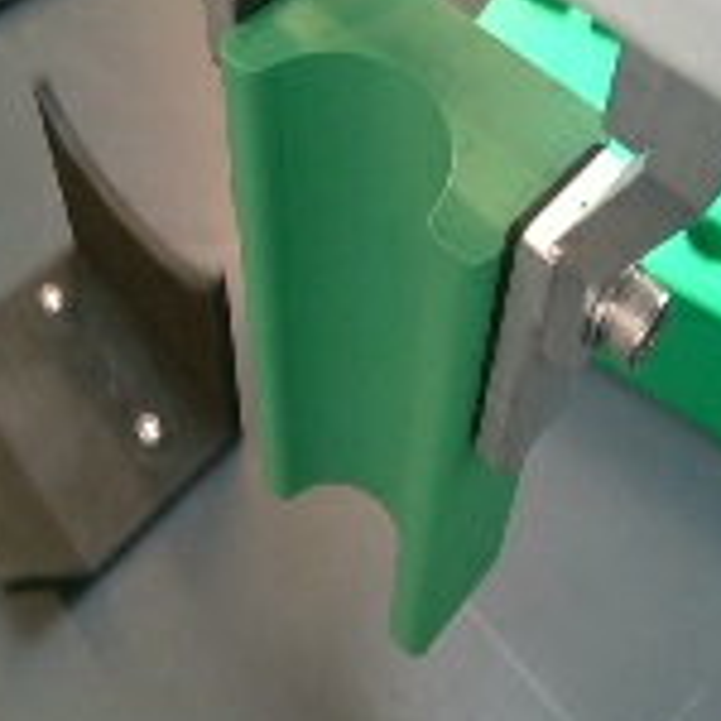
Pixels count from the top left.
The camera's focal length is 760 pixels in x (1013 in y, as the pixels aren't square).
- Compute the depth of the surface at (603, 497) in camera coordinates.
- 31.7 cm
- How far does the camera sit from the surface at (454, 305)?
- 11.3 cm
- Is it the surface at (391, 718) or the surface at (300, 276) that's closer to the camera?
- The surface at (300, 276)
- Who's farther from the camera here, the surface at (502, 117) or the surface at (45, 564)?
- The surface at (45, 564)
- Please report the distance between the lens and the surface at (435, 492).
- 14.2 cm
